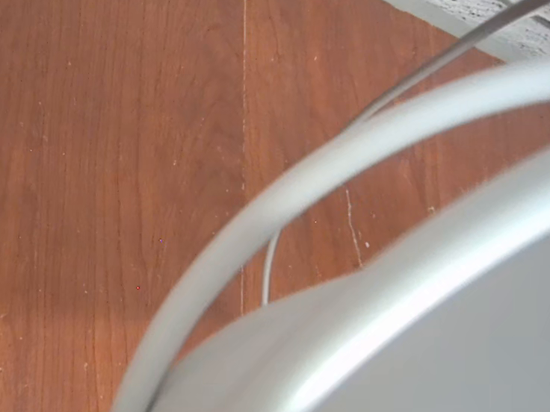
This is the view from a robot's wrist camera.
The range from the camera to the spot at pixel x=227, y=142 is 32cm.
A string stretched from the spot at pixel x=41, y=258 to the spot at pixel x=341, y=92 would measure 26cm.
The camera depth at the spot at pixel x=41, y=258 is 23cm.
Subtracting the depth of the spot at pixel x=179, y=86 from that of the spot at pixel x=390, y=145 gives -22cm.
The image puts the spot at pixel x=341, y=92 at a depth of 41cm.
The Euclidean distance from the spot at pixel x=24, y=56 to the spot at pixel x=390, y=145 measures 22cm.
